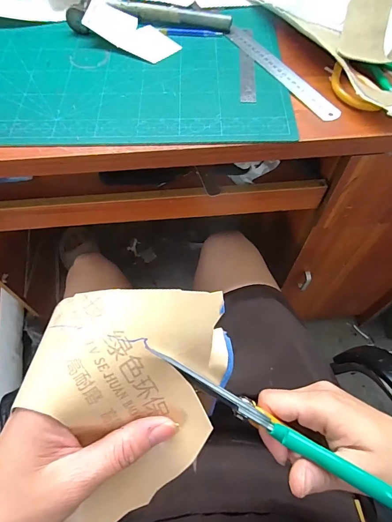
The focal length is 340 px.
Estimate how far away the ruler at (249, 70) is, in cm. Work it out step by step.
Endpoints: (245, 29), (248, 103)
Actual size ≈ 10.2 cm
Size in pixels = √((248 - 245)² + (103 - 29)²) = 74 px
Depth = focal length × actual size / size in pixels = 340 × 10.2 / 74 = 46.9 cm
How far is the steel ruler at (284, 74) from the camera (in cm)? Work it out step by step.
Endpoints: (229, 30), (336, 119)
Actual size ≈ 18.9 cm
Size in pixels = √((336 - 229)² + (119 - 30)²) = 139 px
Depth = focal length × actual size / size in pixels = 340 × 18.9 / 139 = 46.2 cm
